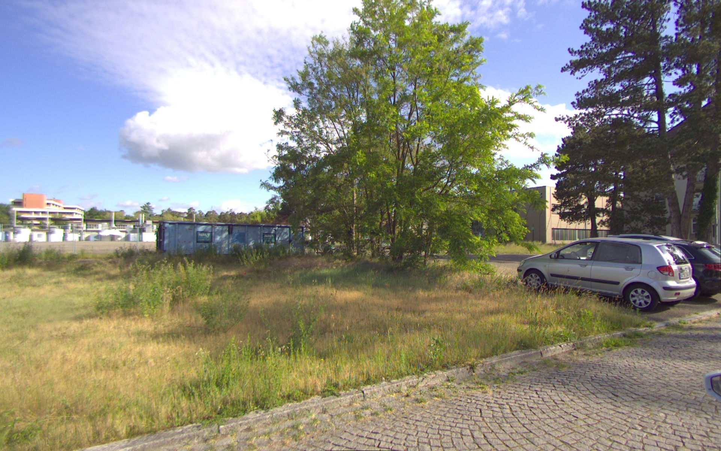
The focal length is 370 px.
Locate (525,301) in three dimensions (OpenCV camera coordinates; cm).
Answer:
(330, 144, 753)

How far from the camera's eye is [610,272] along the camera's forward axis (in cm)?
840

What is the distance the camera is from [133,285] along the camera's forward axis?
22.8ft

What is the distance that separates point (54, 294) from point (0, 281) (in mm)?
3911

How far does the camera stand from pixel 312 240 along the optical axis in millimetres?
16683

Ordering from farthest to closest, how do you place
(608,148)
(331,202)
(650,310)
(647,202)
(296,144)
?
1. (647,202)
2. (608,148)
3. (331,202)
4. (296,144)
5. (650,310)

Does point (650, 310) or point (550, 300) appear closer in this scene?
point (550, 300)

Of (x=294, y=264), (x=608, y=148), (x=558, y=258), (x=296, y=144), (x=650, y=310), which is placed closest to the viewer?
(x=650, y=310)

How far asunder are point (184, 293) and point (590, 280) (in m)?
9.08

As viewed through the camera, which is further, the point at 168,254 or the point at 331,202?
the point at 331,202

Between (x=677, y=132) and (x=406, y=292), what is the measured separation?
22467 millimetres

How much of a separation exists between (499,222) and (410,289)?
344cm

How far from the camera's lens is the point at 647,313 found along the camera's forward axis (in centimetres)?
754

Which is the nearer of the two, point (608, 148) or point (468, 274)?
point (468, 274)

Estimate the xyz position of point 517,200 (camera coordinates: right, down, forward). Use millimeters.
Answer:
(4575, -789, 10982)

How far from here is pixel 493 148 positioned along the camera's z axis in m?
11.1

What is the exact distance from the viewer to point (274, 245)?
15428 mm

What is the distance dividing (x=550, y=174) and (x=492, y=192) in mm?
51109

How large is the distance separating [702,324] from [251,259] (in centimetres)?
1160

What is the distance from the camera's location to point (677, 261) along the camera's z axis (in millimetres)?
7961

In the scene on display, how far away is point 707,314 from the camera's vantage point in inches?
307

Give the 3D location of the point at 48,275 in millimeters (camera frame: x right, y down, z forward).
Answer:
(-9382, 1349, 11005)

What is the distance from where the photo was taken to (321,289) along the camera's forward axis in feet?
29.3
